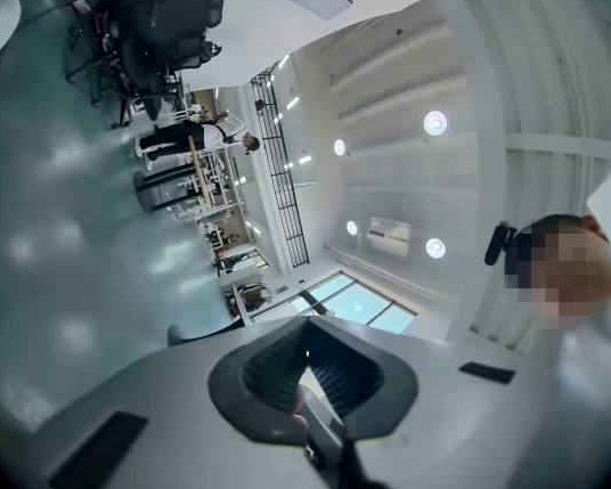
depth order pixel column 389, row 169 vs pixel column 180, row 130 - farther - Pixel column 389, row 169.
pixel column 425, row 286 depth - 495 centimeters.
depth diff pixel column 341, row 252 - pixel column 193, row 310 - 521 centimeters.
